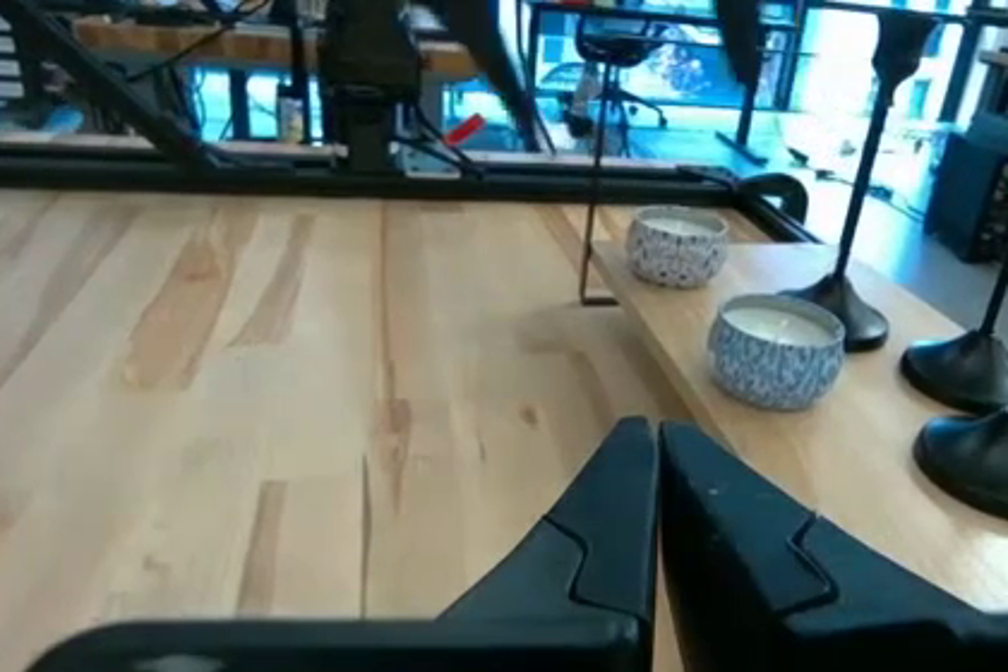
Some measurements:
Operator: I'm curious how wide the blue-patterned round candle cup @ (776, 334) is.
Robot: 5.8 centimetres
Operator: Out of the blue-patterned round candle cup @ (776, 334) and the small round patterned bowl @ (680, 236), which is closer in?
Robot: the blue-patterned round candle cup
